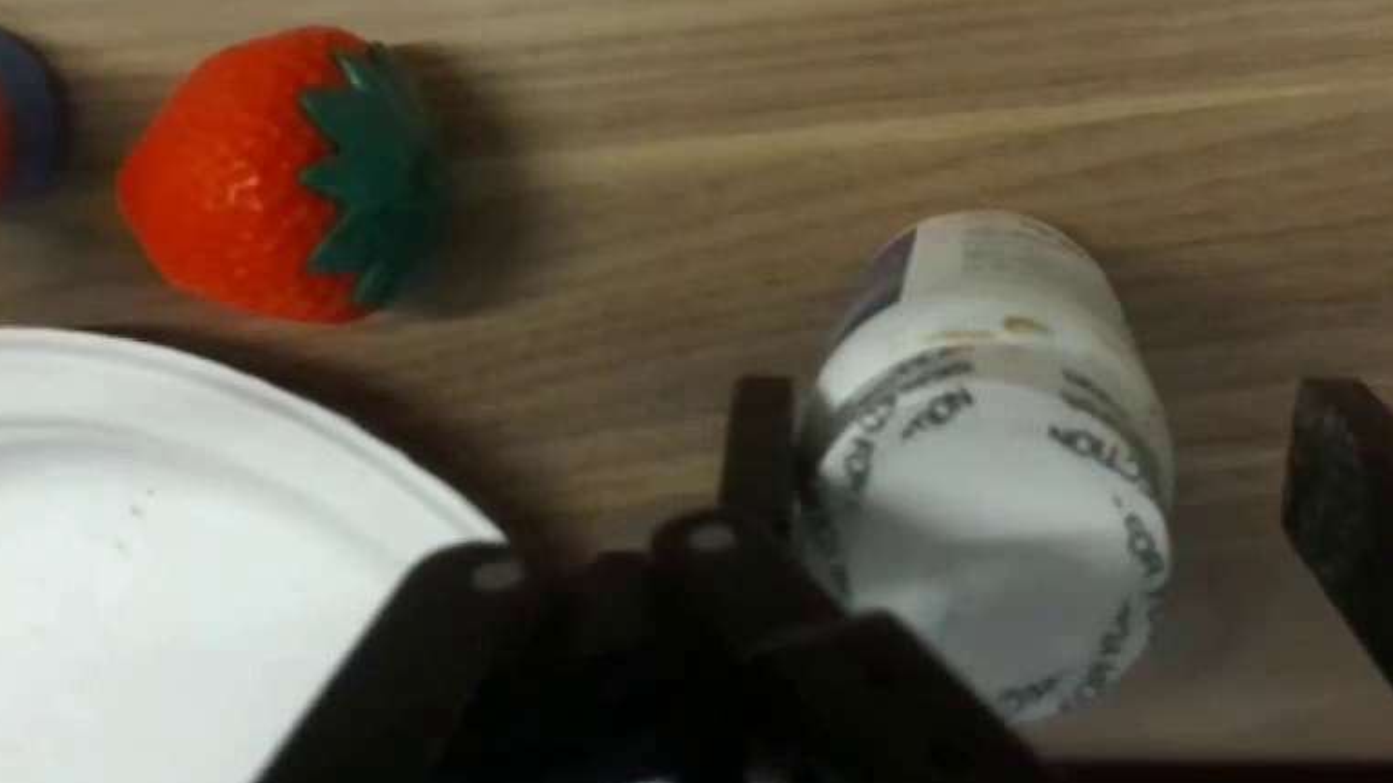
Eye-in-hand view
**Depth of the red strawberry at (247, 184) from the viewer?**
The red strawberry at (247, 184) sits about 18.7 centimetres away.

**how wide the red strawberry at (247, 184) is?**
Roughly 4.6 centimetres.

